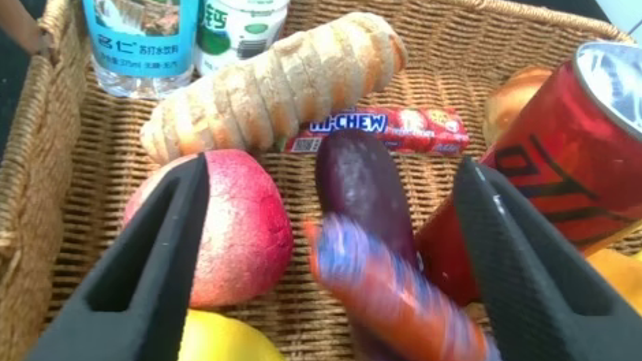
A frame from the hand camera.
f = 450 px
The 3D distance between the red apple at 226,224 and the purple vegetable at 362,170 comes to 0.085 m.
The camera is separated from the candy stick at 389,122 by 0.286 m.
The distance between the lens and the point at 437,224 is 0.219 m.
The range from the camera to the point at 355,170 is 0.230 m.
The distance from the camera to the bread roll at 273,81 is 0.214 m.
